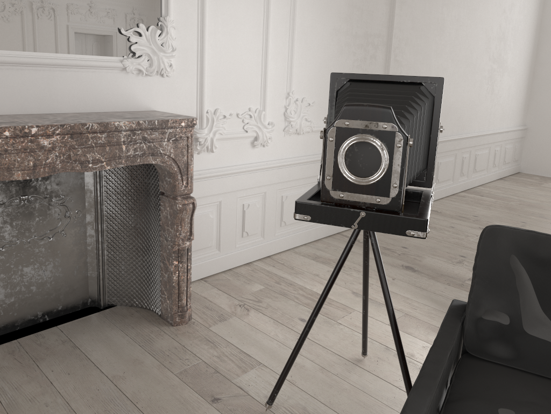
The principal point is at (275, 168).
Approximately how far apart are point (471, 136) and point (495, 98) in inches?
37.5

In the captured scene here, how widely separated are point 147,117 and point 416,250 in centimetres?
279

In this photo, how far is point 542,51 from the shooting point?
25.7 ft

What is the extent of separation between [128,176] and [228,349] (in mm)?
1167

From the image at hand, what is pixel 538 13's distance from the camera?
763cm

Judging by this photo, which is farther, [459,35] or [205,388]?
[459,35]

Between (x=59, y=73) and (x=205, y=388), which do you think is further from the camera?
(x=59, y=73)

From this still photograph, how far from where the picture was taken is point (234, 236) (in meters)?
3.67

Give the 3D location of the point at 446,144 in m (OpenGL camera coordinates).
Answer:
(2.16, 0.31, -6.01)

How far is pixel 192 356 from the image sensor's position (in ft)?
8.39

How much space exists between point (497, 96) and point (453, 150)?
1482 mm

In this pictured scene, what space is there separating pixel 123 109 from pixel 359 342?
6.41ft

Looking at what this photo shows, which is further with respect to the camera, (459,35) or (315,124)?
(459,35)

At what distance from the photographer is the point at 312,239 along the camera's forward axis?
4.36 meters

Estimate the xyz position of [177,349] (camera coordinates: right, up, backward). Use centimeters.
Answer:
(-54, -99, -261)

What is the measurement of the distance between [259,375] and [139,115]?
154cm

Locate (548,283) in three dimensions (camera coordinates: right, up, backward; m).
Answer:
(1.00, -0.42, -1.74)

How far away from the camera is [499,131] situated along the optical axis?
7176 millimetres

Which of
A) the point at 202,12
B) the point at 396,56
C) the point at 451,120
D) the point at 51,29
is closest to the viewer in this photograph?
the point at 51,29

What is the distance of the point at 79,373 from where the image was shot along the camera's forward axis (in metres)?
2.37

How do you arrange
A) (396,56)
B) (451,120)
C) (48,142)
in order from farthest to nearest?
1. (451,120)
2. (396,56)
3. (48,142)

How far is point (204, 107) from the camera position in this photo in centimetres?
323

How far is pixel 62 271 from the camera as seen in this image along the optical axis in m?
2.87
